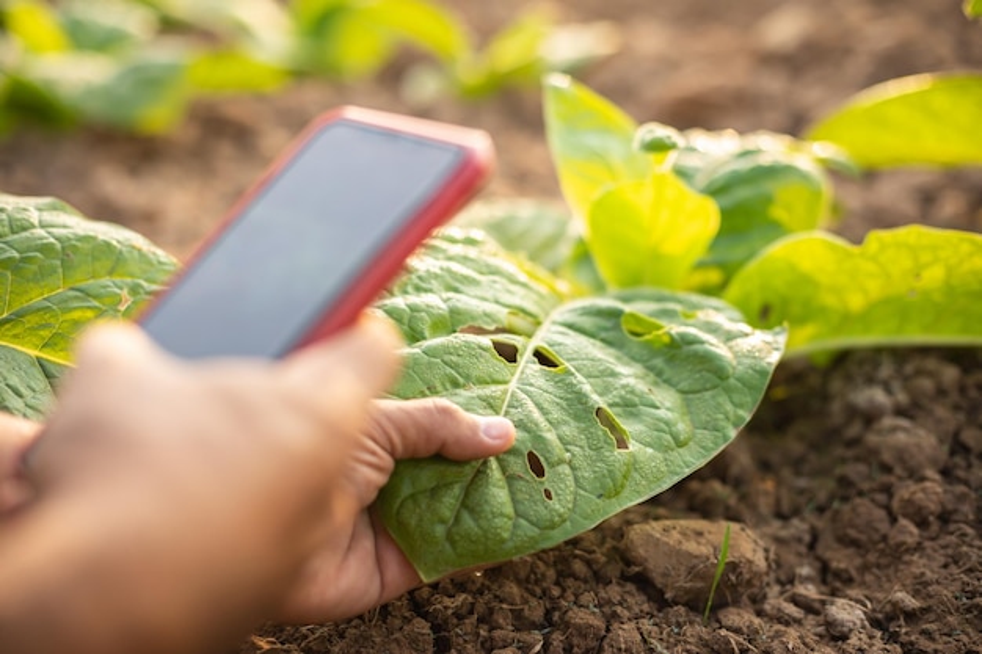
Query: What is the longest measurement of the small stone at <697, 560>?
Result: My estimate is 60 mm.
Query: 96 mm: is the green leaf at <557, 399> wider than that?
Result: yes
Query: Please give distance of the smartphone at <319, 236> from the green leaf at <557, 399>.
Result: About 165 mm.
